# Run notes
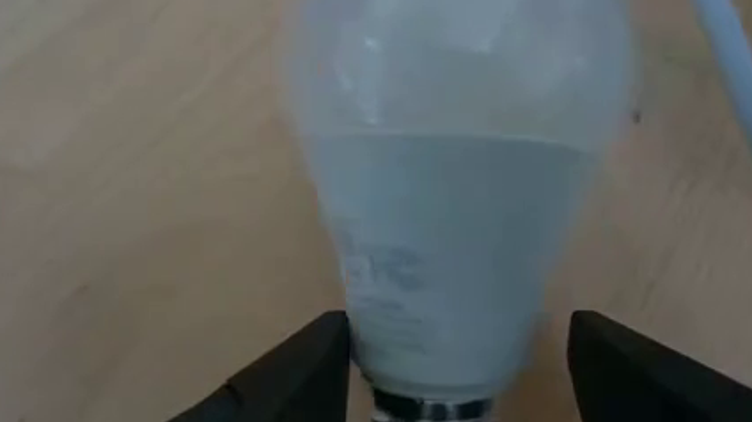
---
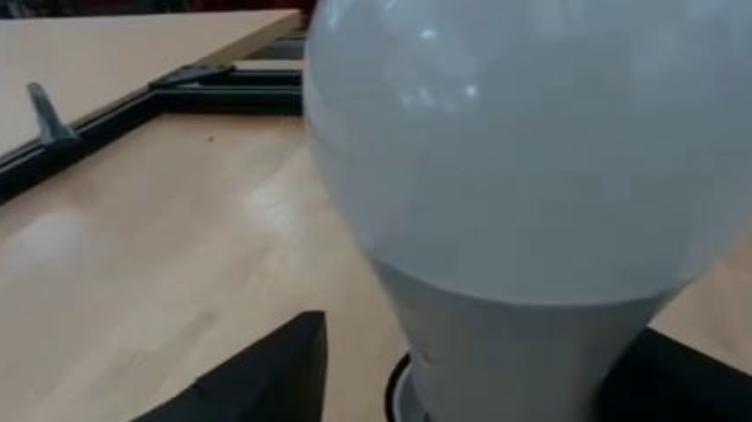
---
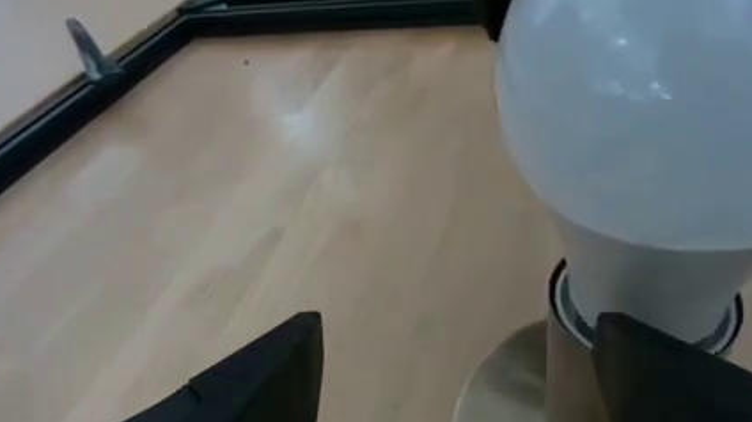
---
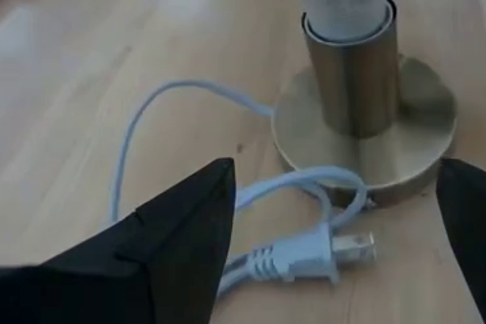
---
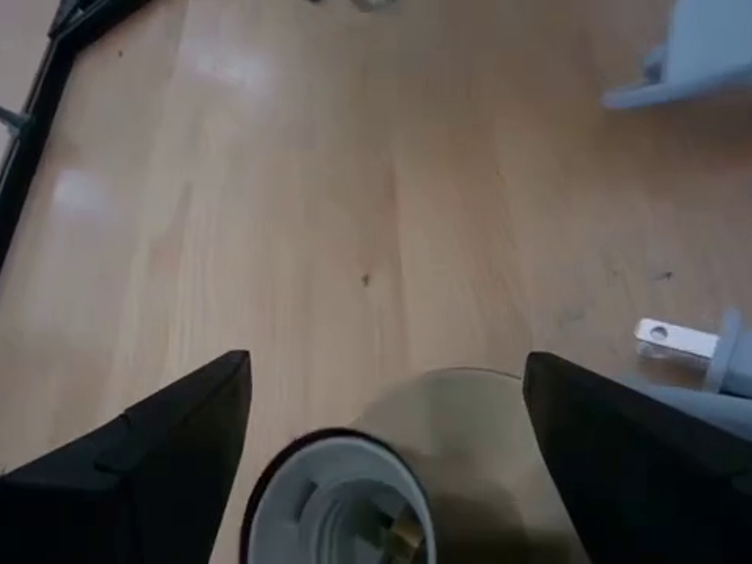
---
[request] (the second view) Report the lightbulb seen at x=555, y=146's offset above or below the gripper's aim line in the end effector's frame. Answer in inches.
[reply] Shift 1.8 inches up to line up.
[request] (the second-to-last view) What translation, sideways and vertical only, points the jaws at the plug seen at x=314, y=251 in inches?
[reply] Slide 0.1 inches to the left and 2.5 inches down.
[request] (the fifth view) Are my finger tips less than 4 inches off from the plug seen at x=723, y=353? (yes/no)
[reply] yes
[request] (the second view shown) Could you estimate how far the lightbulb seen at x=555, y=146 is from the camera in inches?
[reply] Looks like 2.2 inches.
